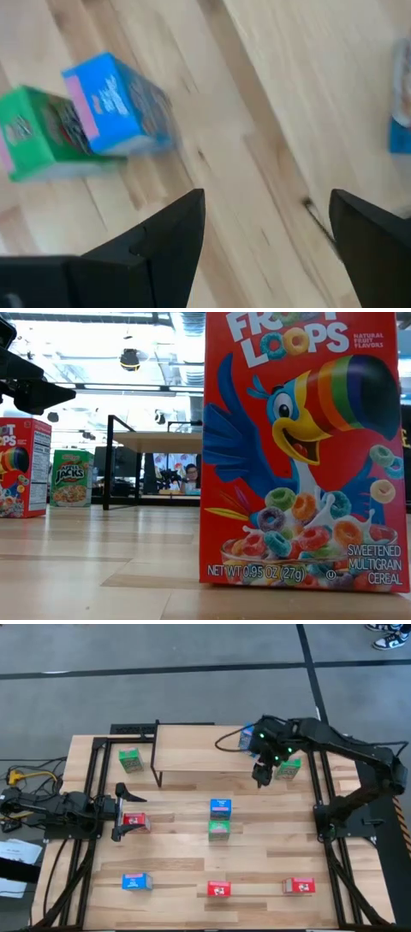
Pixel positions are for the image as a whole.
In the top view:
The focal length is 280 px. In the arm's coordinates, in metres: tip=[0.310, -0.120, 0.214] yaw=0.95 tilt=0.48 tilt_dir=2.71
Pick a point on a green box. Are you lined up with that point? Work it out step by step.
Green box: at (37, 134)
Going straight down, the gripper lands at: (270, 190)
Gap right in the picture: about -0.185 m
Gap up in the picture: about 0.045 m
Picture right, in the arm's axes = (cos(yaw), sin(yaw)) = (cos(0.95), sin(0.95)) = (0.582, 0.813)
Picture up, in the arm's axes = (-sin(yaw), cos(yaw)) = (-0.813, 0.582)
Move = gap right * picture right + gap up * picture up = -0.185 * (0.582, 0.813) + 0.045 * (-0.813, 0.582) = (-0.144, -0.124) m
Target = tip + move = (0.310, -0.120) + (-0.144, -0.124) = (0.166, -0.244) m
Distance to move = sqrt((-0.144)^2 + (-0.124)^2) = 0.190 m
Lined up (within 0.02 m)? 0.190 >= 0.02, so no
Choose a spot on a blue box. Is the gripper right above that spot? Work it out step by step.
Blue box: at (115, 106)
Going straight down, the gripper lands at: (270, 190)
Gap right in the picture: about -0.120 m
Gap up in the picture: about 0.067 m
Picture right, in the arm's axes = (cos(yaw), sin(yaw)) = (cos(0.95), sin(0.95)) = (0.582, 0.813)
Picture up, in the arm's axes = (-sin(yaw), cos(yaw)) = (-0.813, 0.582)
Move = gap right * picture right + gap up * picture up = -0.120 * (0.582, 0.813) + 0.067 * (-0.813, 0.582) = (-0.124, -0.059) m
Target = tip + move = (0.310, -0.120) + (-0.124, -0.059) = (0.186, -0.179) m
Distance to move = sqrt((-0.124)^2 + (-0.059)^2) = 0.137 m
Lined up (within 0.02 m)? 0.137 >= 0.02, so no
